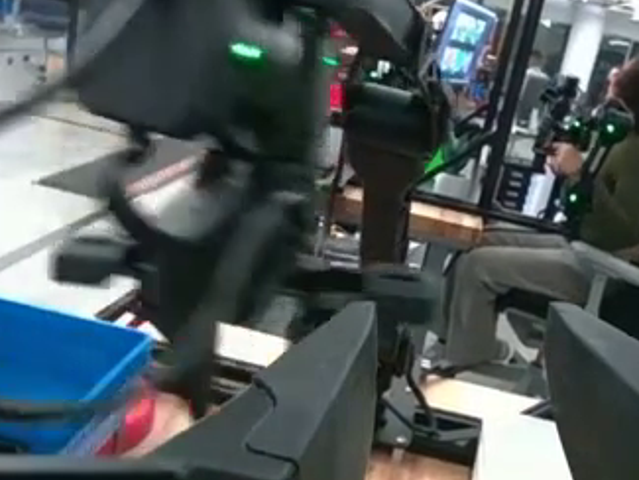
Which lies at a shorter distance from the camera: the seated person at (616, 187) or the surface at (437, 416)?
I'd say the surface at (437, 416).
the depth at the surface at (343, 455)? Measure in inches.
It's 3.0 inches away.
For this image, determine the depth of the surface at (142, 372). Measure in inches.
Roughly 18.6 inches from the viewpoint.
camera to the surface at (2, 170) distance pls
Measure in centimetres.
About 389.7 centimetres.
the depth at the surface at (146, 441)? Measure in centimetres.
69.1 centimetres or so.
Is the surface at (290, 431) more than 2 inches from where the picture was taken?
yes
